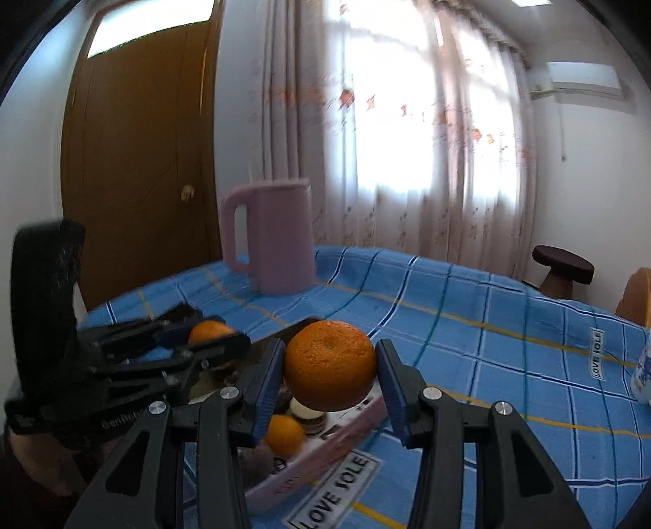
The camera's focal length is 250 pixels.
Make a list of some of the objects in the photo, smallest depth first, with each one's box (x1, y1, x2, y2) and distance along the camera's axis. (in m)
- pink box: [246, 381, 387, 514]; 0.162 m
- pink electric kettle: [220, 179, 315, 294]; 0.457 m
- floral curtain: [249, 0, 535, 278]; 1.087 m

